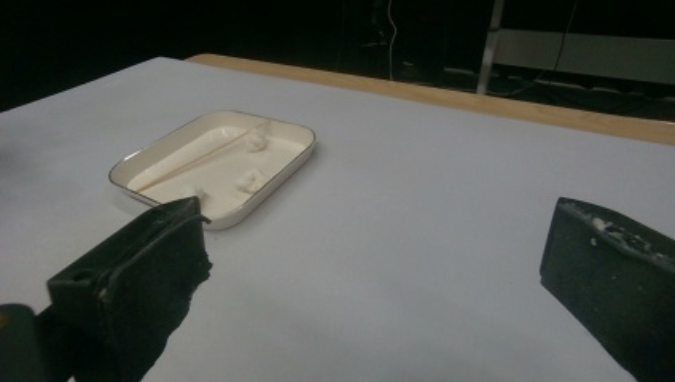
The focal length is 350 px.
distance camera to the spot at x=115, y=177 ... 1.0 ft.
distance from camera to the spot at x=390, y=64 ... 6.1 ft.
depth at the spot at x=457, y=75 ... 6.2 ft.
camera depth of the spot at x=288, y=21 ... 4.3 ft.
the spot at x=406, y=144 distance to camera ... 1.1 ft.
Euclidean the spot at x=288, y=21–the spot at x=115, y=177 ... 3.9 ft.
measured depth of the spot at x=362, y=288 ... 0.7 ft.
